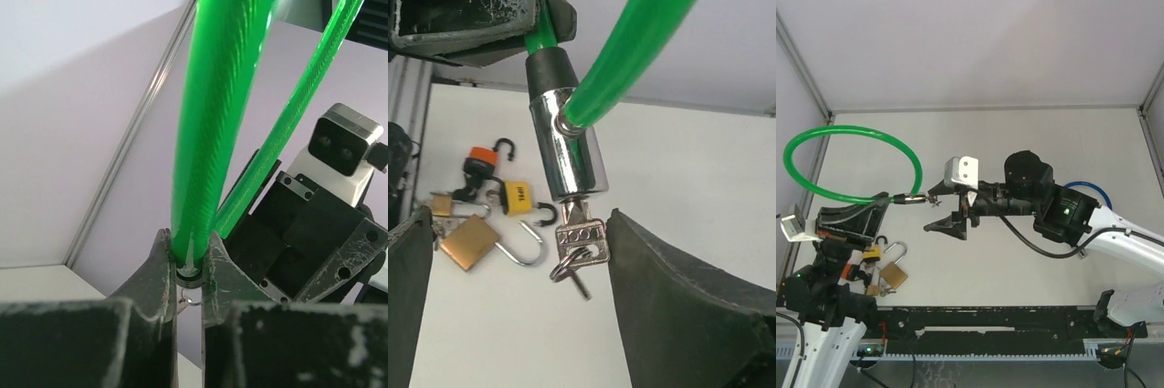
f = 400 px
> In the left-right direction, how far is the cylinder located at [568, 155] from the fingers?
1.7 cm right
> In this picture, the key located at [583, 242] is left of the gripper or right?
A. left
B. right
B
> In the direction the fingers point, how far is the cylinder located at [568, 155] ahead of the jaws?
1.0 cm
